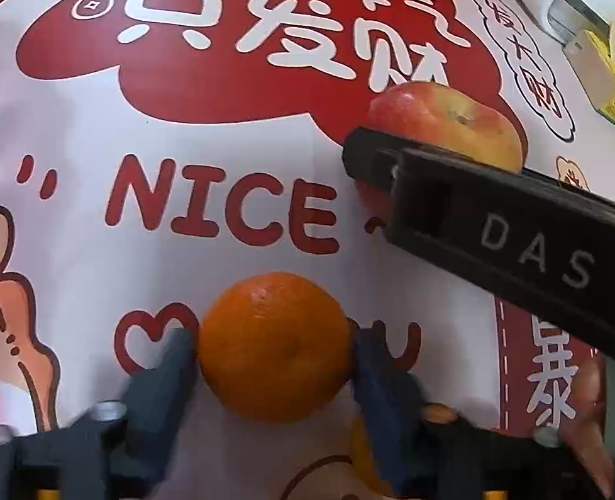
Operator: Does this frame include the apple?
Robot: Yep
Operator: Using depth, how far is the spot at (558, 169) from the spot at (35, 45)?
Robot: 34.4 centimetres
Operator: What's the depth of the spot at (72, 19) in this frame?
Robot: 15.9 centimetres
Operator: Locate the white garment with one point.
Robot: This image doesn't seem to have a white garment in it.
